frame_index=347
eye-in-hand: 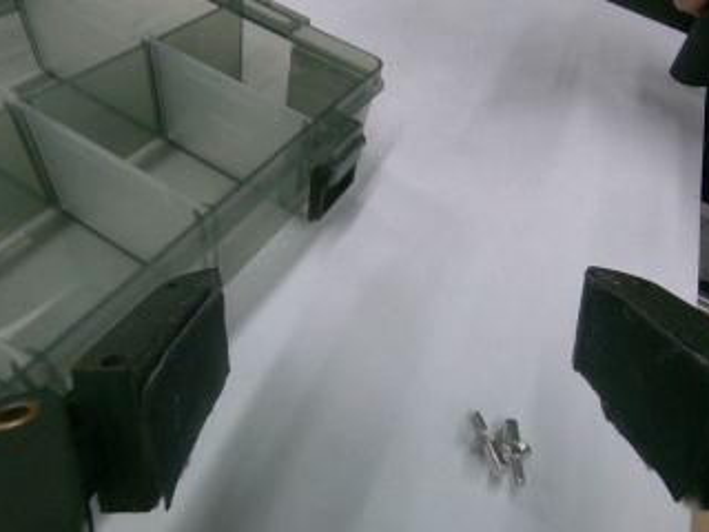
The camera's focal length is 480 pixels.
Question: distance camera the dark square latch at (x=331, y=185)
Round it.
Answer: 16cm

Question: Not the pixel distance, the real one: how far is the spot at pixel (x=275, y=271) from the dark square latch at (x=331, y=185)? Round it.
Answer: 3cm

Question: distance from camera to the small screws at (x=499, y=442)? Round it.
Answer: 14cm

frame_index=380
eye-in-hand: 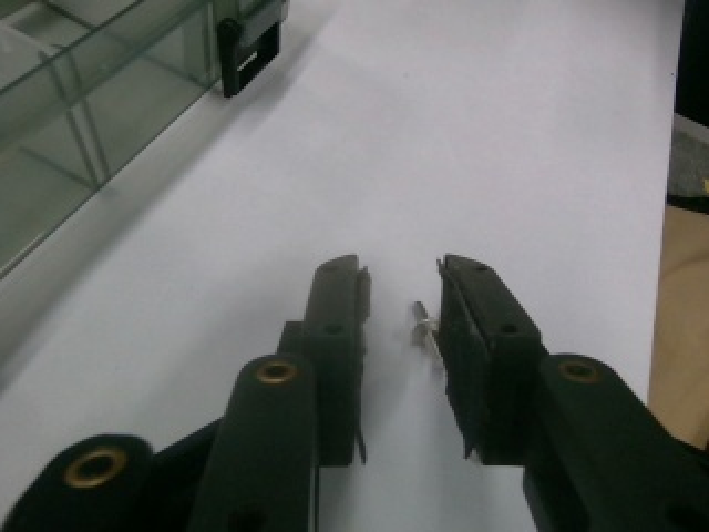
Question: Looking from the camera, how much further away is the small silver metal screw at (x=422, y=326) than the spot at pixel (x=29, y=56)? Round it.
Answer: 3cm

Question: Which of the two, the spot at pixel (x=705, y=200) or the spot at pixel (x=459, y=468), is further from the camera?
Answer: the spot at pixel (x=705, y=200)

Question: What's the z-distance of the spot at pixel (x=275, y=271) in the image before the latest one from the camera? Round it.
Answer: 16cm

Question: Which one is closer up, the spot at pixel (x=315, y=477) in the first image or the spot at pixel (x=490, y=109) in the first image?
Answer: the spot at pixel (x=315, y=477) in the first image

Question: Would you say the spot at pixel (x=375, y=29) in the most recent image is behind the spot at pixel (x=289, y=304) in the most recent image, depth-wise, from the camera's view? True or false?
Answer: true

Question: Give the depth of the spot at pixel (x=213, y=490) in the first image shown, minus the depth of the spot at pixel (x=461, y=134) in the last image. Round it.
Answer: -5cm

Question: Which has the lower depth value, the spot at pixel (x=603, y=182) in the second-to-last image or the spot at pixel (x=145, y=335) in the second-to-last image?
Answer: the spot at pixel (x=145, y=335) in the second-to-last image

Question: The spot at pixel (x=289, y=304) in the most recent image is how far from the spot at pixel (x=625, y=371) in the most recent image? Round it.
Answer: 9cm

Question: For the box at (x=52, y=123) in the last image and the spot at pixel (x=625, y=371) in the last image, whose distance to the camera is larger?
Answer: the spot at pixel (x=625, y=371) in the last image

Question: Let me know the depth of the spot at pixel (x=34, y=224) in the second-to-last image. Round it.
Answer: 15cm

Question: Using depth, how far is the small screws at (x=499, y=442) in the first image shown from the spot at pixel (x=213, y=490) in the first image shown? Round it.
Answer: 8cm

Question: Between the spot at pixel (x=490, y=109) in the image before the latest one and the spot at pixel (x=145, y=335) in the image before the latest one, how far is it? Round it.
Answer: 22cm

